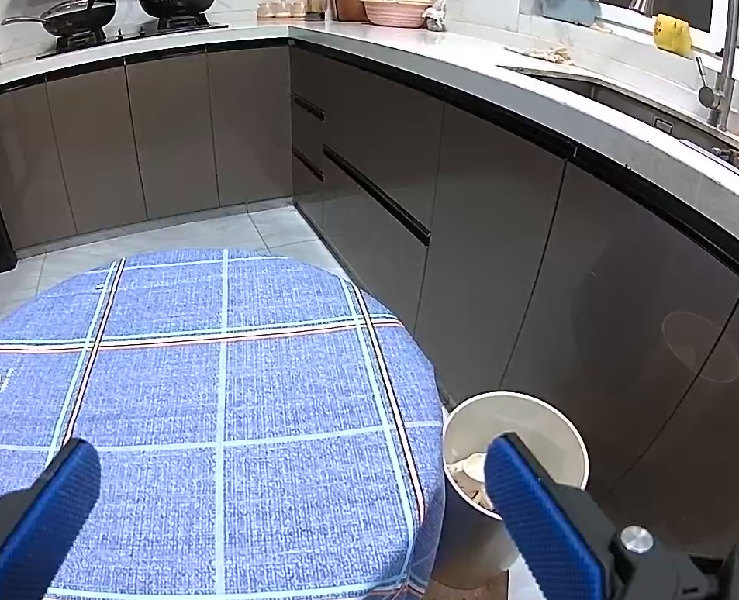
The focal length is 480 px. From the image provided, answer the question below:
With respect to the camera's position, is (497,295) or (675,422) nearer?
(675,422)

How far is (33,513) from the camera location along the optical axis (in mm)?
68

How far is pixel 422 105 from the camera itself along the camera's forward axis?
985mm

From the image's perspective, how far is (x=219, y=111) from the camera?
1.679 metres

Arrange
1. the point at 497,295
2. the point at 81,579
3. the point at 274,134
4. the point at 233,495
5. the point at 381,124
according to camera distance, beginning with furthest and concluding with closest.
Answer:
the point at 274,134, the point at 381,124, the point at 497,295, the point at 233,495, the point at 81,579

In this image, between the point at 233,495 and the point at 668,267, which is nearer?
the point at 233,495

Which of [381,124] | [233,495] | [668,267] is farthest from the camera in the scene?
[381,124]

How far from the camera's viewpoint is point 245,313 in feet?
1.842

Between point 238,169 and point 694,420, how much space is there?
178.9 centimetres

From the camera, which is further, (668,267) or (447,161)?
(447,161)

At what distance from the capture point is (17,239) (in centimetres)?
156.8

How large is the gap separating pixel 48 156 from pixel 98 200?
28.1 cm

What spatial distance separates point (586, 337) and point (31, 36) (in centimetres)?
238.8

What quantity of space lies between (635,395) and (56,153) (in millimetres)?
1916

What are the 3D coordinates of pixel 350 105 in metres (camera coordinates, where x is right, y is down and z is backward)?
(-0.041, -0.562, -1.311)

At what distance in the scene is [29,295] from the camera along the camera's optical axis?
1430mm

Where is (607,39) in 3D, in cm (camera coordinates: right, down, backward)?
(67.2, -68.9, -104.1)

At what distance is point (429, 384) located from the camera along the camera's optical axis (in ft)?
1.619

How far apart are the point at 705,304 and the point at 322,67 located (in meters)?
1.317

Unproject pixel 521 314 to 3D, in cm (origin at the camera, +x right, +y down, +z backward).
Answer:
(28.2, 2.6, -85.4)

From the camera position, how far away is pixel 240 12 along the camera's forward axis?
193.5cm

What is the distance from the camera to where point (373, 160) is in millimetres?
1266

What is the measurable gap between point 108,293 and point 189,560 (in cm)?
39.9
